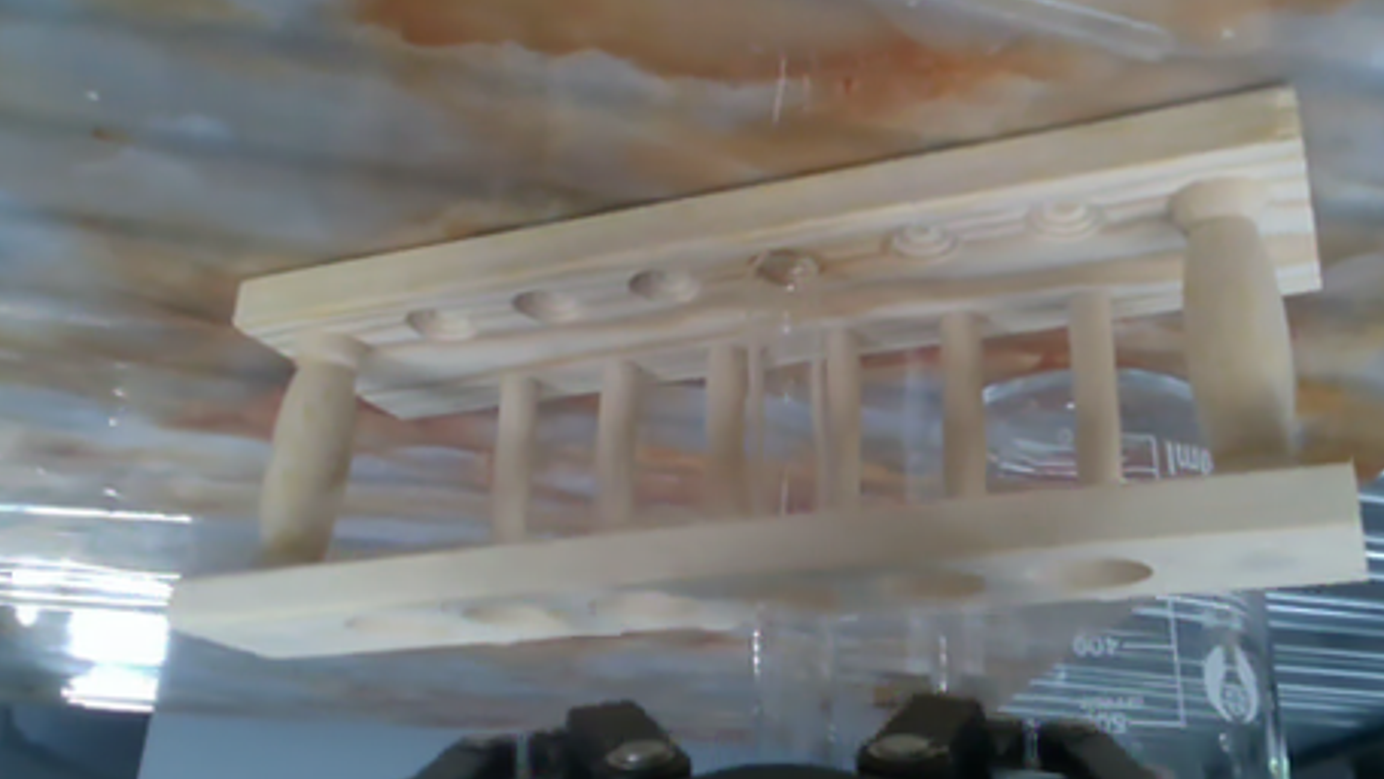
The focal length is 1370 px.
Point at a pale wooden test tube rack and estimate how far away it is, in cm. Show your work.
Location: (1090, 223)
Opposite edges: (272, 465), (1289, 338)
Size in pixels = sqrt((1289 - 272)^2 + (465 - 338)^2) = 1025 px
Physical size ≈ 21.7 cm
Depth = focal length * physical size / size in pixels = 1370 * 21.7 / 1025 = 29.0 cm
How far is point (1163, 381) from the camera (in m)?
0.36
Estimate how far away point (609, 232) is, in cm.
29.0
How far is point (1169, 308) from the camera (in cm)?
30.1
